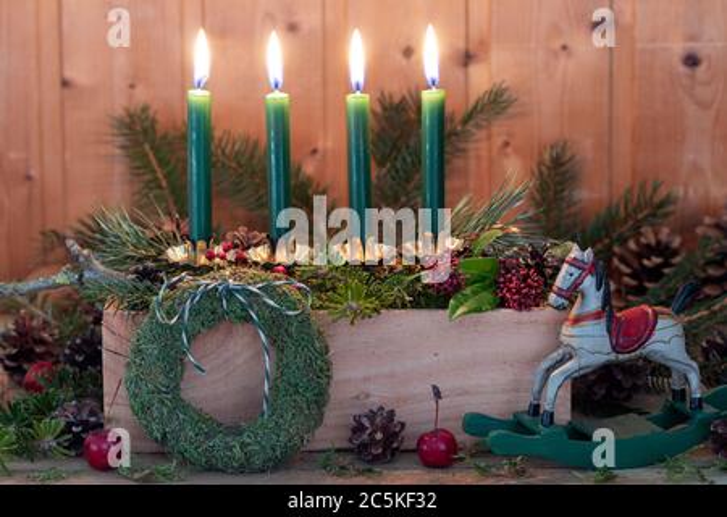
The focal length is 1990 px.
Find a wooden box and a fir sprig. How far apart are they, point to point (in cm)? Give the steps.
Wooden box: at (362, 370), depth: about 123.8 cm
Fir sprig: at (409, 139), depth: about 153.1 cm
Gap in the image plane: about 16.5 cm
Depth gap = 153.1 - 123.8 = 29.3 cm
Distance = sqrt(gap in the image plane^2 + depth gap^2) = sqrt(16.5^2 + 29.3^2) = 33.6 cm
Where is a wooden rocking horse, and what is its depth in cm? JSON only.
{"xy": [609, 335], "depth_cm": 120.6}
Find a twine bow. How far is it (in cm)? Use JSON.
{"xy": [225, 296], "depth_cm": 120.1}
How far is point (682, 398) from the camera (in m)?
1.25
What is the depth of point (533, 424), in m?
1.22
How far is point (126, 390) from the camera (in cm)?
121.1
